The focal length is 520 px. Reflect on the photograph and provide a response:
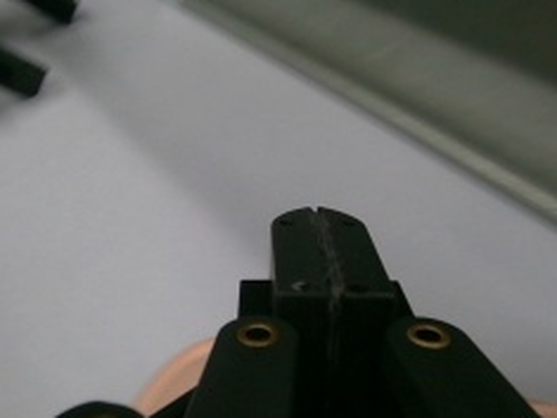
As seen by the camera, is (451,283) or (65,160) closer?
(451,283)

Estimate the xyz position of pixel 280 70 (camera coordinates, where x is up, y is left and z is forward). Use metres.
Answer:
(0.079, -0.001, 0.292)

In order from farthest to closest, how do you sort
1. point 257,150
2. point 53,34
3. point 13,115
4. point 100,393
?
point 53,34
point 13,115
point 257,150
point 100,393

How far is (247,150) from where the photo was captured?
258 millimetres

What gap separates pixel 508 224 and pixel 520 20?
0.14 m

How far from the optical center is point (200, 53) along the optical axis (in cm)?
31.5

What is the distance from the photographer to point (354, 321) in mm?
76

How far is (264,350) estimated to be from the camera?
6.7 cm

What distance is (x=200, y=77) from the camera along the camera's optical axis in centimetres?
30.0

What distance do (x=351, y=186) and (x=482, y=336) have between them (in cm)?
8.4

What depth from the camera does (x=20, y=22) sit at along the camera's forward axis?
37.2 cm

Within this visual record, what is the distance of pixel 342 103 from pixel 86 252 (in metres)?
0.15

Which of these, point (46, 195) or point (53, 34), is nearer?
point (46, 195)

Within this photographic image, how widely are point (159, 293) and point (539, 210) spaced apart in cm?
15.9

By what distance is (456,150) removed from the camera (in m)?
0.24

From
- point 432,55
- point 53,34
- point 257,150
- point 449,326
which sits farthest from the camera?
point 53,34

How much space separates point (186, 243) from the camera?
22.7 cm

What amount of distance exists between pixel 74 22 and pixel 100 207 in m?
0.18

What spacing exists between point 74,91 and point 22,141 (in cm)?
4.5

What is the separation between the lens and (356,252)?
89mm

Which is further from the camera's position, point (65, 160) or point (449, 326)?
point (65, 160)

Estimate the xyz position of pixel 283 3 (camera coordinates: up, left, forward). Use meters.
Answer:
(0.133, -0.003, 0.335)

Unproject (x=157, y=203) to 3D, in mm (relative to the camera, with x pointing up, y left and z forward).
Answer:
(3, 58, 244)
